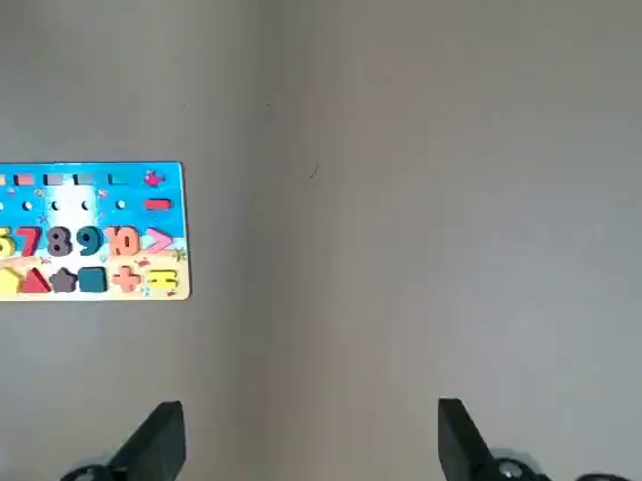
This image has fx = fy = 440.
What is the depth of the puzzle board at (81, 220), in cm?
57.8
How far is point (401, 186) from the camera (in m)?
0.552
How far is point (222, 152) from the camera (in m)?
0.548
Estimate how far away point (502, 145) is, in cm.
54.1
